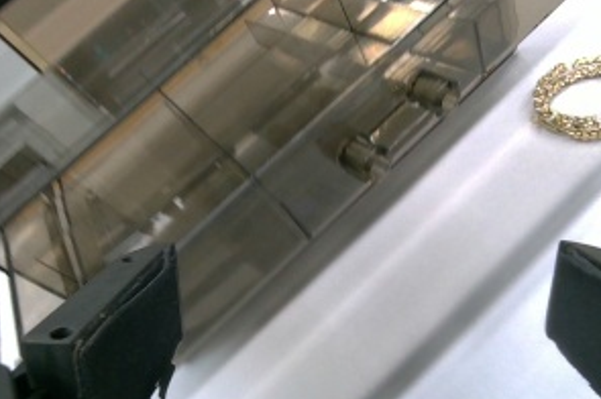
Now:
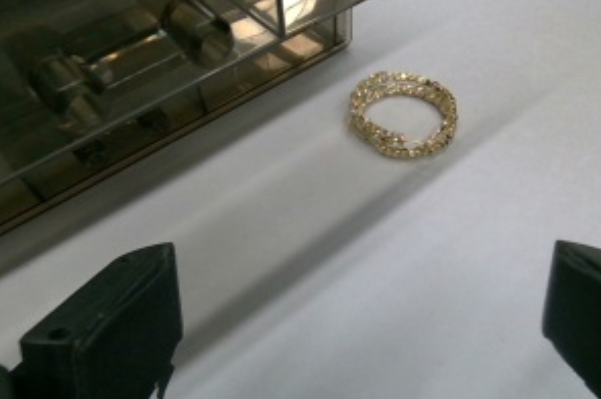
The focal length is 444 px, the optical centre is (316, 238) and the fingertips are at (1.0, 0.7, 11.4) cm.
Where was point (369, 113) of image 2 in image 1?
[554, 106]
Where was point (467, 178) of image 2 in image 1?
out of view
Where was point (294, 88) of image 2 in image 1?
[474, 103]
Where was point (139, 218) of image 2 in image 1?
[374, 242]
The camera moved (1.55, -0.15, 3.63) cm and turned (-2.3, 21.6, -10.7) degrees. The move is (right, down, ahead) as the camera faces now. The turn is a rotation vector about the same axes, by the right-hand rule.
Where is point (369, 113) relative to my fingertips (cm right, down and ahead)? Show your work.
In image 1: (554, 106)
Lens distortion: small, but there's too little parallax to triangulate reliably
Estimated depth ≈ 19.0 cm
Right of the camera = (x - centre x) * depth / focal length = (369 - 316) * 19.0 / 444 = 2.3 cm
Down from the camera = (y - centre y) * depth / focal length = (113 - 238) * 19.0 / 444 = -5.3 cm
Offset = (right, down, depth) - fingertips = (2.3, -5.3, 19.0) - (1.0, 0.7, 11.4) = (1.3, -6.0, 7.6) cm
Would the fingertips close on that exact spot? no
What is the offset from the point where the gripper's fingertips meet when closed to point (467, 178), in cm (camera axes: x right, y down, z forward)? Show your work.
In image 1: out of view, so can't triangulate
Estimated depth ≈ 16.9 cm
Right of the camera = (x - centre x) * depth / focal length = (467 - 316) * 16.9 / 444 = 5.7 cm
Down from the camera = (y - centre y) * depth / focal length = (178 - 238) * 16.9 / 444 = -2.3 cm
Offset = (right, down, depth) - fingertips = (5.7, -2.3, 16.9) - (1.0, 0.7, 11.4) = (4.7, -3.0, 5.5) cm
Would the fingertips close on that exact spot? no
